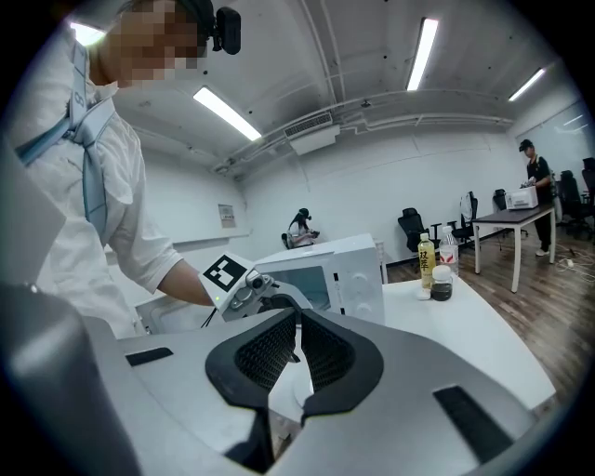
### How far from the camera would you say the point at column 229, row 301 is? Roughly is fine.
Depth: 18 centimetres.

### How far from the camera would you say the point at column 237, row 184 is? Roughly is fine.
Depth: 328 centimetres.

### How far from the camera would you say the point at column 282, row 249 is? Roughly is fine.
Depth: 320 centimetres.

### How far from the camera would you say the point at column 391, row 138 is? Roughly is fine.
Depth: 222 centimetres.

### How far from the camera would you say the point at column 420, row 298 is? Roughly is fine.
Depth: 37 centimetres.

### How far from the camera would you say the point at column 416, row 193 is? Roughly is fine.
Depth: 221 centimetres.

